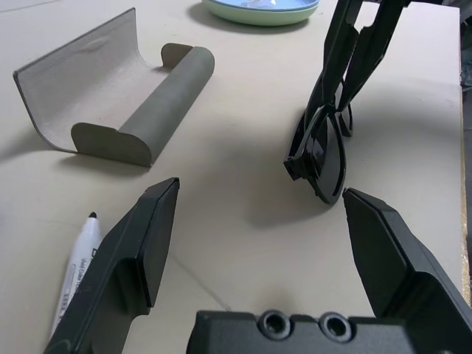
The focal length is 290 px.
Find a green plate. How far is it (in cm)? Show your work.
Location: (251, 15)
Edges: (213, 13), (312, 13)
Size in the image = 312 − 213 = 99 px
Real size ≈ 14.8 cm
Distance from the camera = focal length × real size / size in the image = 290 × 14.8 / 99 = 43.4 cm
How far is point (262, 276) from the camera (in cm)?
14.8
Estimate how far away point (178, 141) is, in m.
0.225
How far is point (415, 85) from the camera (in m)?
0.319
